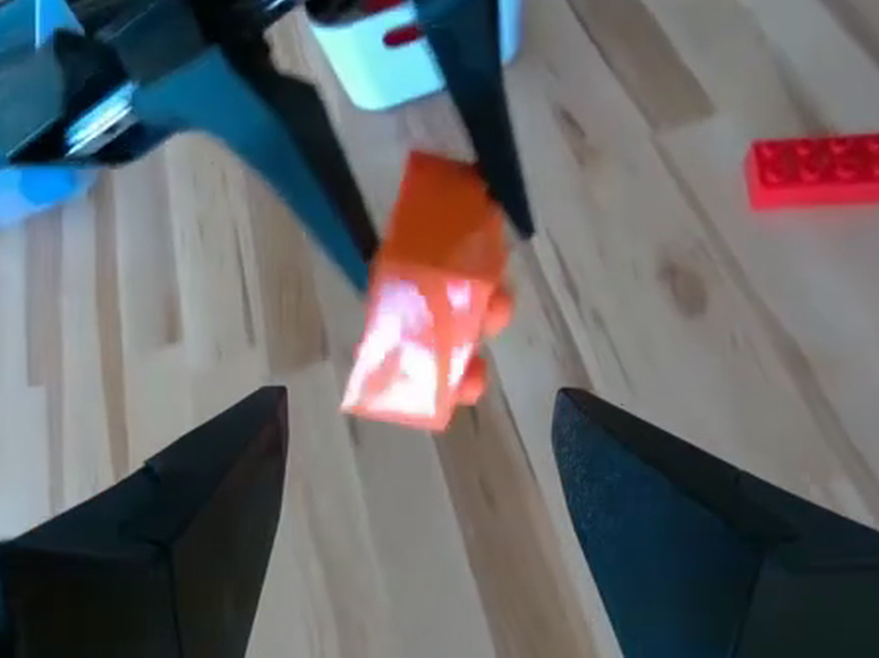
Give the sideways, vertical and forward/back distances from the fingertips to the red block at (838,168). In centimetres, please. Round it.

It's 23cm to the right, 1cm up and 23cm forward.

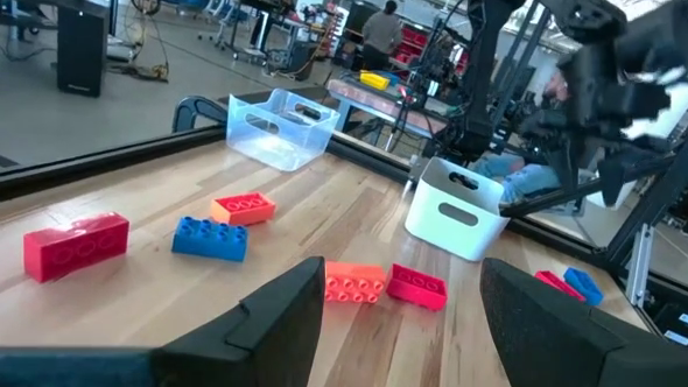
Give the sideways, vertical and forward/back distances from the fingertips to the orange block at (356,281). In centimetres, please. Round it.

It's 3cm to the left, 13cm down and 22cm forward.

